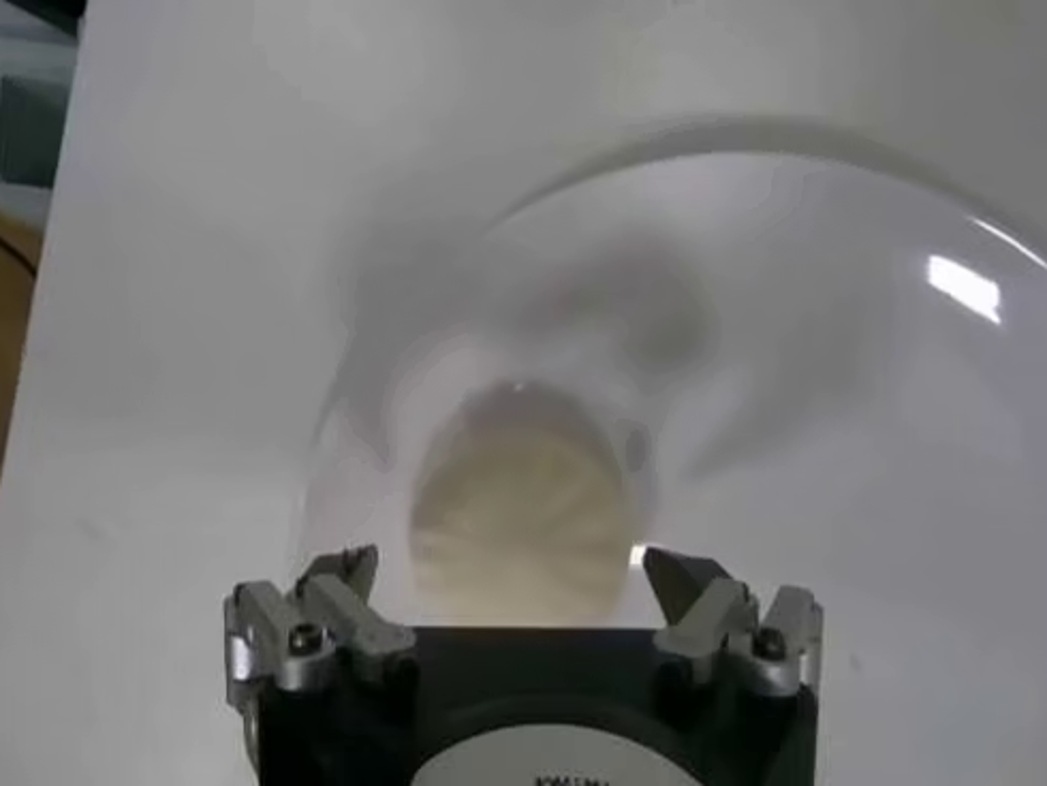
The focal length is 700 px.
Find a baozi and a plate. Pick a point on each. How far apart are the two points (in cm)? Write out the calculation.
Baozi: at (518, 511), depth ≈ 26.3 cm
Plate: at (986, 430), depth ≈ 25.0 cm
Gap across the image ≈ 17.1 cm
Depth gap = 26.3 - 25.0 = 1.3 cm
Straight-line distance = √(gap across the image² + depth gap²) = √(17.1² + 1.3²) = 17.1 cm
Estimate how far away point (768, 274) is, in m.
0.251
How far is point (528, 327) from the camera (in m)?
0.259
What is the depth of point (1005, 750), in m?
0.255
